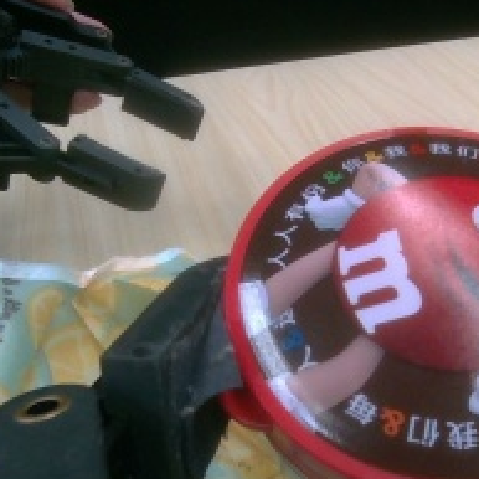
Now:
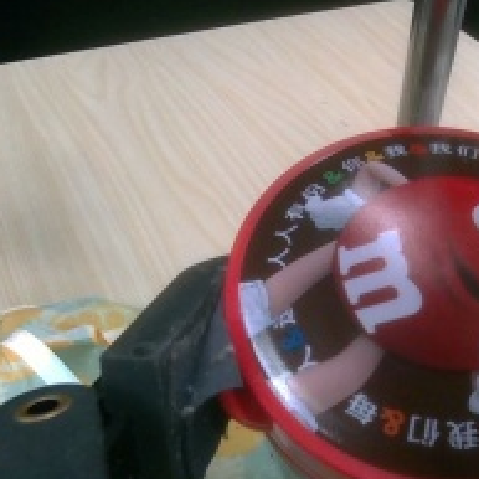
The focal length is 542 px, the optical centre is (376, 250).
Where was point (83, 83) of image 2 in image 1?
[255, 95]
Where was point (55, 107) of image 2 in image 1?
[235, 115]
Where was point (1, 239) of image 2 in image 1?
[204, 224]
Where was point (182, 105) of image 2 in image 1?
[343, 118]
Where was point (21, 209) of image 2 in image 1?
[217, 200]
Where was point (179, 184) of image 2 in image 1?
hidden
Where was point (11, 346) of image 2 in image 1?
hidden
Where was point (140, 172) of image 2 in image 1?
hidden
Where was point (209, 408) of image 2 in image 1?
on the gripper
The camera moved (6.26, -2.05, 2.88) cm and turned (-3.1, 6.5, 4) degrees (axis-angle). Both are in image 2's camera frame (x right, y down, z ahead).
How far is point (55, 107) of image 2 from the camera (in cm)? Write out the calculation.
Same point in image 1: (235, 115)
Lens distortion: small
With the camera's turn undone = (235, 115) rotated by (3.1, -6.5, -4) degrees = (154, 91)
Disparity in x = 154 - 55 = 99 px
Pixels from centre = 154 - 376 = -222 px
Depth = (focal length * move right - pixels from centre * move ahead) / disparity = (542 * 6.26 - (-222) * 2.88) / 99 = (3392.92 - (-639.36)) / 99 = 4032.28 / 99 = 40.7 cm
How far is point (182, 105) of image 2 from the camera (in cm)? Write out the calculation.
Same point in image 1: (343, 118)
Lens distortion: small
With the camera's turn undone = (343, 118) rotated by (3.1, -6.5, -4) degrees = (269, 89)
Disparity in x = 269 - 182 = 87 px
Pixels from centre = 269 - 376 = -107 px
Depth = (focal length * move right - pixels from centre * move ahead) / disparity = (542 * 6.26 - (-107) * 2.88) / 87 = (3392.92 - (-308.16)) / 87 = 3701.08 / 87 = 42.5 cm
